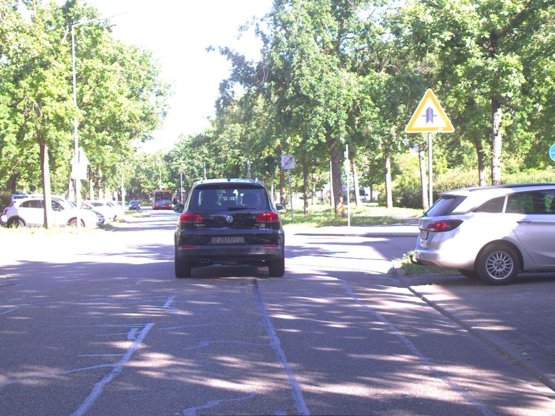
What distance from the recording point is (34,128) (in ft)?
161

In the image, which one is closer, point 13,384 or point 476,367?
point 13,384

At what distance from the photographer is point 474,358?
35.4ft

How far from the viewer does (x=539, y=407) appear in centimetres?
837

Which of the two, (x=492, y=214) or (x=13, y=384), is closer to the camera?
(x=13, y=384)

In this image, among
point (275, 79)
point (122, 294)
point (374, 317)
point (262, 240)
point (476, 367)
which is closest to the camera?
point (476, 367)

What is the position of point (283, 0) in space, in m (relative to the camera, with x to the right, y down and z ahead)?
(0.24, -8.41, 48.44)

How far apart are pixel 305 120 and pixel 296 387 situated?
39835 millimetres

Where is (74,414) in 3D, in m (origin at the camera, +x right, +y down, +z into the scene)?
(-1.38, 1.39, 8.09)

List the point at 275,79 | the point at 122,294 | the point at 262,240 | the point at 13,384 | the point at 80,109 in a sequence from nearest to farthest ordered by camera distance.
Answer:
the point at 13,384 < the point at 122,294 < the point at 262,240 < the point at 80,109 < the point at 275,79

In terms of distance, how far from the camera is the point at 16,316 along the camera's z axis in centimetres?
1514

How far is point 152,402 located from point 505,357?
13.1 feet

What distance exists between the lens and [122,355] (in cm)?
1100

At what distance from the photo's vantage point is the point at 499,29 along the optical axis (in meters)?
20.4

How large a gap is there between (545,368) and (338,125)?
38038 millimetres

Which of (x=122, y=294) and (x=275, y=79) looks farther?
(x=275, y=79)

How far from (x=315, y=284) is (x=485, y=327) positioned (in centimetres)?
598

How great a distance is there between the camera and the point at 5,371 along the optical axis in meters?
10.3

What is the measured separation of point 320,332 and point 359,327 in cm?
72

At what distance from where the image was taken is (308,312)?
14.6 meters

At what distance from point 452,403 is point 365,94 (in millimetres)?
37700

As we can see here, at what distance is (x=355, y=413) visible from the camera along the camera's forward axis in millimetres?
8232

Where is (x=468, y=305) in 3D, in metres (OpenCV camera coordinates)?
(2.42, 1.23, 15.10)
